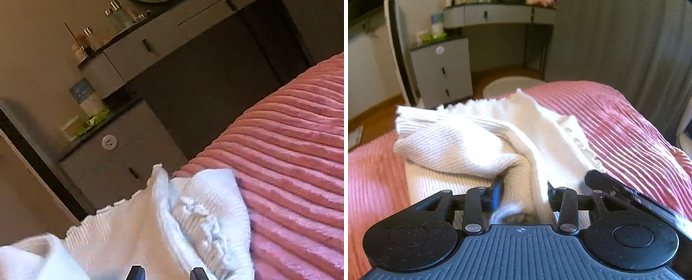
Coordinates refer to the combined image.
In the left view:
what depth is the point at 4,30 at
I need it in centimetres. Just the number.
144.3
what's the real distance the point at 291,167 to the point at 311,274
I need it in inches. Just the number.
4.4
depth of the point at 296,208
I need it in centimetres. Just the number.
20.4
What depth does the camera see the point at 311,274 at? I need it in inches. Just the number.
5.9
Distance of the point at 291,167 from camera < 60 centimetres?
Yes.
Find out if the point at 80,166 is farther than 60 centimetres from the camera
Yes.
